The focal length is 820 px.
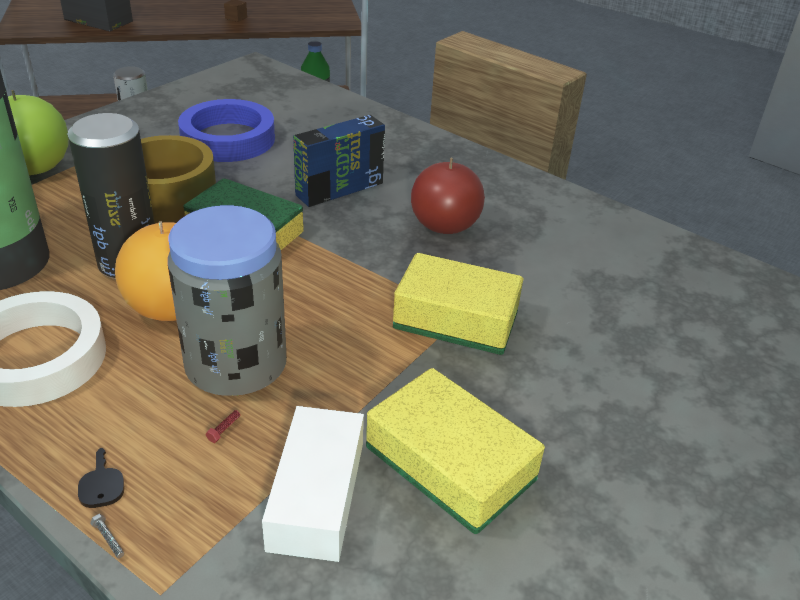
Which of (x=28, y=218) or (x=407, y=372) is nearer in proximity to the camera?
(x=407, y=372)

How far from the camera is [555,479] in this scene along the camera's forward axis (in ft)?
1.820

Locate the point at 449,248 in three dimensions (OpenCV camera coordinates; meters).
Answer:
(0.046, -0.048, 0.763)

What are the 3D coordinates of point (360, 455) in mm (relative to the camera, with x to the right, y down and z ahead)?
(-27, 107, 562)

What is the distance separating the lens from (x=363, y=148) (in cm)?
80.6

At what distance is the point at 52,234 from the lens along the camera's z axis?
749 mm

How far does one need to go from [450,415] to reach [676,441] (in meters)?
0.171

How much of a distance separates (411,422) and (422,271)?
0.164m

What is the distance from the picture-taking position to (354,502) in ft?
1.745

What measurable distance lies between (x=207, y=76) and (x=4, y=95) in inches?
17.09

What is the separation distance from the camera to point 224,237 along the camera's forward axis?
21.44 inches

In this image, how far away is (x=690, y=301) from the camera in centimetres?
71.7

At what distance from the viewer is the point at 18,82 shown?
8.258 ft

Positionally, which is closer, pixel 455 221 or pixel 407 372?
pixel 407 372

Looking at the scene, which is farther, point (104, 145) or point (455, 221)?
point (455, 221)

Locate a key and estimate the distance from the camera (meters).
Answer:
(101,484), 0.528 meters

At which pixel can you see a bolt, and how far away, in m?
(221, 427), 0.567 m

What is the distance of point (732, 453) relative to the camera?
0.581 m

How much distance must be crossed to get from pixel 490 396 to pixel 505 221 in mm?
245
